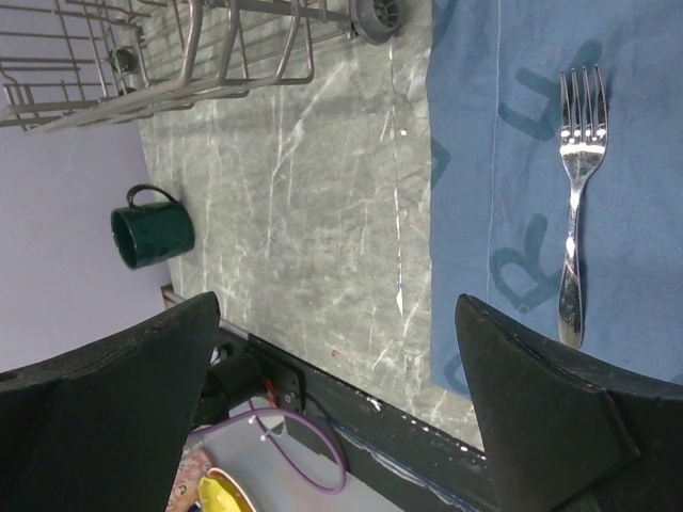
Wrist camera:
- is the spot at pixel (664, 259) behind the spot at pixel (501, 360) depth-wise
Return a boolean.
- True
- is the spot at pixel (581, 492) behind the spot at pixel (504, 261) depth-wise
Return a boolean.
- False
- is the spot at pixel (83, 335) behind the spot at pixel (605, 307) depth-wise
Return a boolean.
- True
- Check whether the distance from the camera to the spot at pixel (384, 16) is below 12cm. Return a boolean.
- False
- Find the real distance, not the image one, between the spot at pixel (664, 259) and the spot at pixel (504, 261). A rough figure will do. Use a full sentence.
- From the spot at pixel (664, 259) to the spot at pixel (504, 261) it is 9cm.
